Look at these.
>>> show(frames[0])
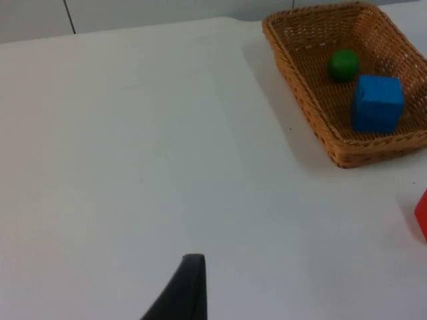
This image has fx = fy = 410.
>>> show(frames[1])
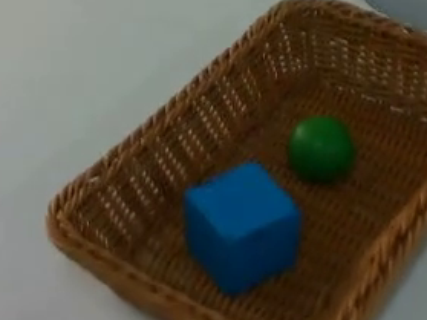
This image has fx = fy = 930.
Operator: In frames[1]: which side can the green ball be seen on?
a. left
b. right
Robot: b
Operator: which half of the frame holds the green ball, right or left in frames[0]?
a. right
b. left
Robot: a
